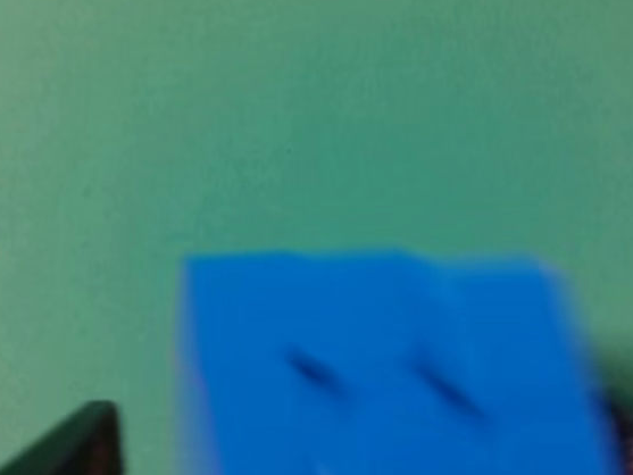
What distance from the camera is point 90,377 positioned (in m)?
0.14

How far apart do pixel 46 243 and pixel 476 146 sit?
92 millimetres

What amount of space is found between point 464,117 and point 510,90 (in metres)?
0.01

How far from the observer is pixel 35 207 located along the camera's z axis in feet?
0.48

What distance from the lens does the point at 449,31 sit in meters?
0.15

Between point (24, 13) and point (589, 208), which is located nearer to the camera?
point (589, 208)

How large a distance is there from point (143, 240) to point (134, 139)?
0.074 ft

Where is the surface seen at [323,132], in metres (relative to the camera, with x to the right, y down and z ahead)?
(0.001, -0.022, 0.146)

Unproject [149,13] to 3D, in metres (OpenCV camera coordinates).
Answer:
(-0.037, -0.050, 0.155)

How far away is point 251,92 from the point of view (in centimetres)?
14.9

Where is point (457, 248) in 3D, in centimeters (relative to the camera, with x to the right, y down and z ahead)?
(2.8, 0.2, 13.8)

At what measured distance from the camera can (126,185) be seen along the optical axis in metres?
0.15

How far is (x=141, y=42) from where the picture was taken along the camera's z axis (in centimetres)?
15.4

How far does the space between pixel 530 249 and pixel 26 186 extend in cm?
10.6

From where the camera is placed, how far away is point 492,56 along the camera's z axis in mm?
146

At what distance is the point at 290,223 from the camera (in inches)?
5.58

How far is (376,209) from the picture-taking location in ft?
0.46

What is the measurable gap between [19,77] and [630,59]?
0.13 meters

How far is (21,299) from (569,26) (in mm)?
128
